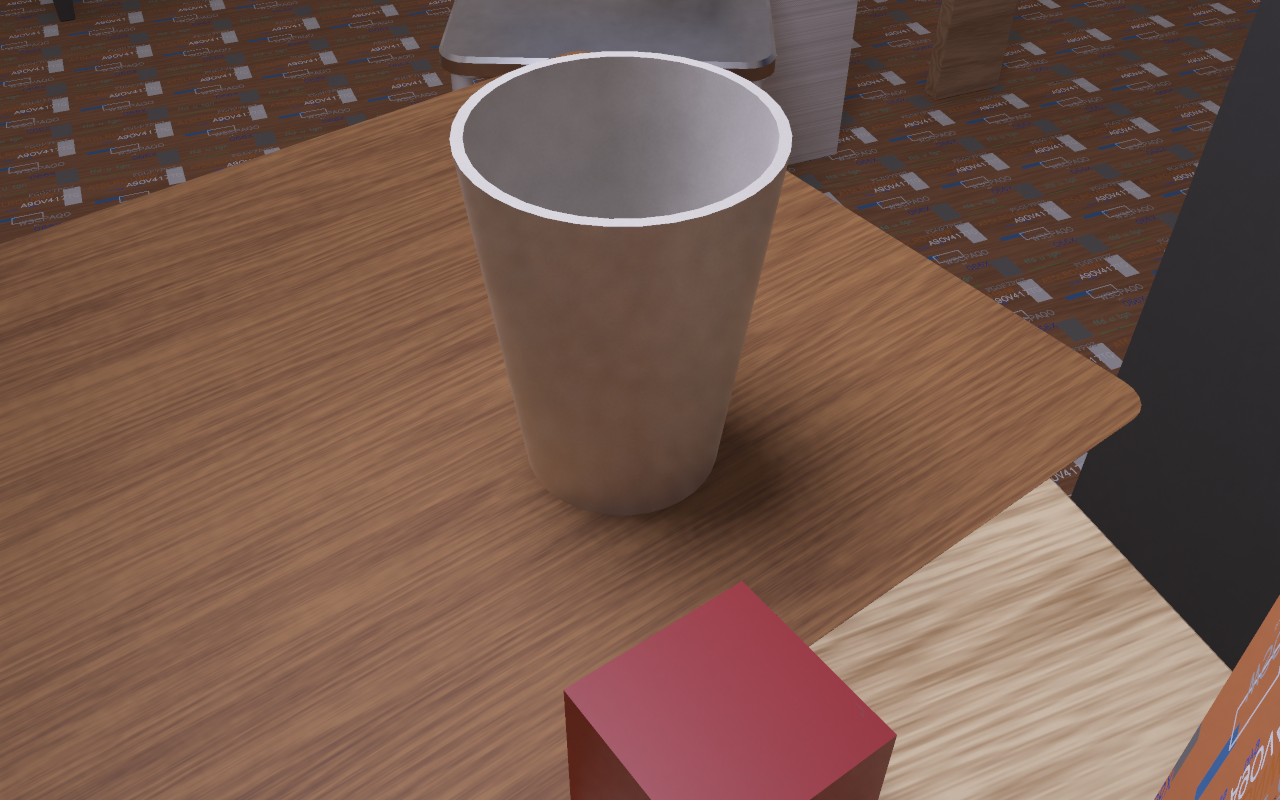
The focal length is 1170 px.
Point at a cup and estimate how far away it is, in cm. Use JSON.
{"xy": [621, 292], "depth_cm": 26.4}
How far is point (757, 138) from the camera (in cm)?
29.5
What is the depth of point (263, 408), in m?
0.361
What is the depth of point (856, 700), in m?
0.233
